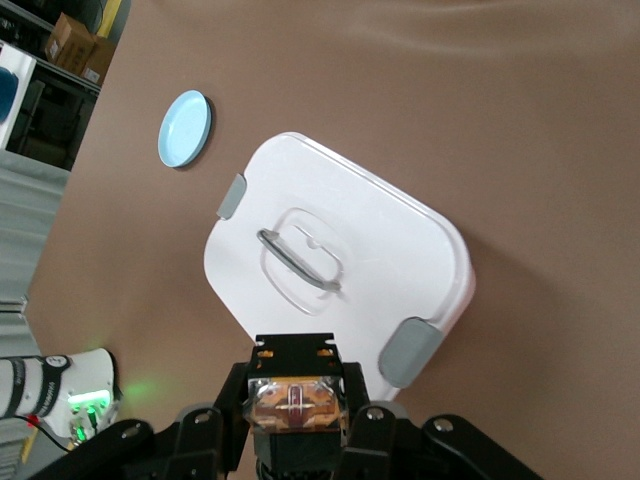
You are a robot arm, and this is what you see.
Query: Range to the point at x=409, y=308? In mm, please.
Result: 359 mm.
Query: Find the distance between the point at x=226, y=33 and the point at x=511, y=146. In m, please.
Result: 0.730 m.
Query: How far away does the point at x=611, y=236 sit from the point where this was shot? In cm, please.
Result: 40.3 cm.
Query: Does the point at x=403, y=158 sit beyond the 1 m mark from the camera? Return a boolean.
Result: False
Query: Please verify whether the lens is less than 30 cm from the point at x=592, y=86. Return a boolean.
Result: False
